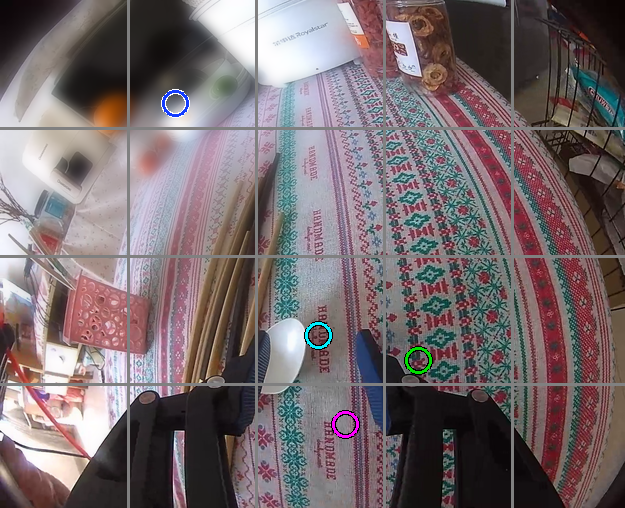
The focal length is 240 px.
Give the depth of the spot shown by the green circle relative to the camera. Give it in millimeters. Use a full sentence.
Seen from the camera, the spot shown by the green circle lies at a depth of 112 millimeters.
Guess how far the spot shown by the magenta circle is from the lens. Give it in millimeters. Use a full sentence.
The image puts the spot shown by the magenta circle at a depth of 117 millimeters.
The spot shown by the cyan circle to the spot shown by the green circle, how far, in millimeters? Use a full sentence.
A straight line from the spot shown by the cyan circle to the spot shown by the green circle would be 61 millimeters long.
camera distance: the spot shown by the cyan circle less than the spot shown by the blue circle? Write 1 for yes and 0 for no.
1
